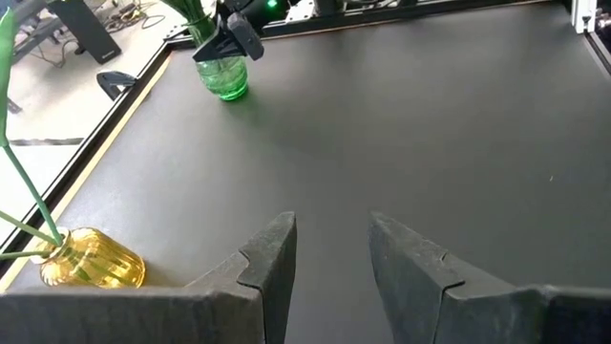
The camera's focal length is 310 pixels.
What's the camera depth reading for pixel 474,222? [cm]
The camera is 29.3 cm from pixel 474,222.
i need the depth for pixel 65,277
[cm]
27.8 cm, roughly.
70 cm — is pixel 504,223 closer than that to the camera? (Y/N)
Y
pixel 372,38 further from lens than pixel 410,122
(Y/N)
Y
How far does the camera sit from pixel 481,23? [cm]
Approximately 47.5 cm.
